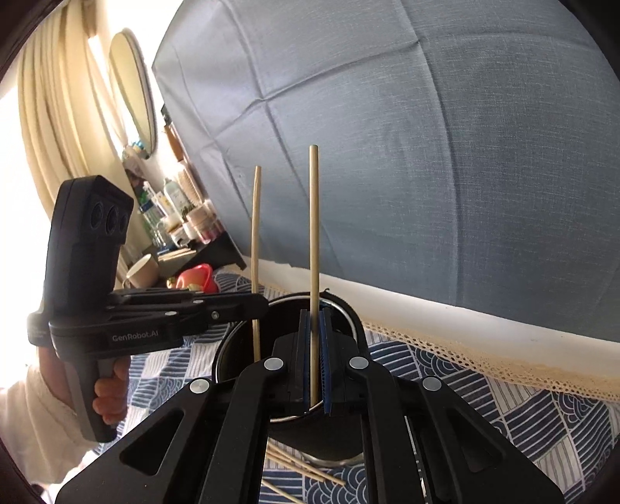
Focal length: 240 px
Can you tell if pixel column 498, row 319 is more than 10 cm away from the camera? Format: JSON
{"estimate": true}
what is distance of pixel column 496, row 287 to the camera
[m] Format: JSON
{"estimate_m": 0.209}
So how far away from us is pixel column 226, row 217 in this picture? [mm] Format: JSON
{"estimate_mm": 586}
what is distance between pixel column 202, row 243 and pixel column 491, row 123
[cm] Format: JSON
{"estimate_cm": 70.9}
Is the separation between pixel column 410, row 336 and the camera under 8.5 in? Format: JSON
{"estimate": false}
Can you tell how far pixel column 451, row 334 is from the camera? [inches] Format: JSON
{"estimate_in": 10.1}
